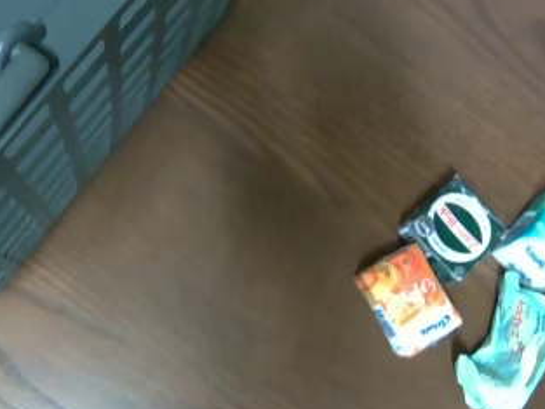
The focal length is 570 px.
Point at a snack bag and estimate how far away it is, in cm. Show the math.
Position in the image: (401, 288)
Edges: (384, 260), (432, 343)
Size in pixels = sqrt((432 - 384)^2 + (343 - 260)^2) = 96 px
Physical size ≈ 7.3 cm
Depth = focal length * physical size / size in pixels = 570 * 7.3 / 96 = 43.3 cm
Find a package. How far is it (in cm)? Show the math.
Position in the image: (500, 373)
Edges: (472, 407), (544, 294)
Size in pixels = sqrt((544 - 472)^2 + (407 - 294)^2) = 134 px
Physical size ≈ 10.9 cm
Depth = focal length * physical size / size in pixels = 570 * 10.9 / 134 = 46.4 cm
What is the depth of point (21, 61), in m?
0.158
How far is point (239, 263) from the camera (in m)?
0.445
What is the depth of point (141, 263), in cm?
43.4
